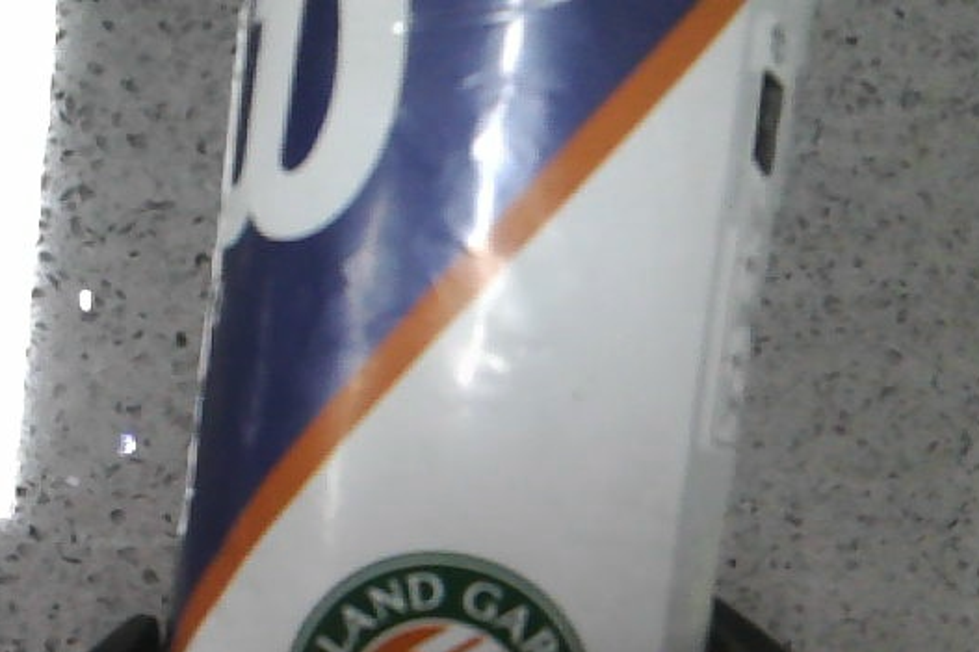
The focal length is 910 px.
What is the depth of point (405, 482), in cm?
7.7
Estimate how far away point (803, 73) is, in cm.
17.2
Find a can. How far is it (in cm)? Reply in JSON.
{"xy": [446, 372], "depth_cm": 7.7}
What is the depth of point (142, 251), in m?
0.149
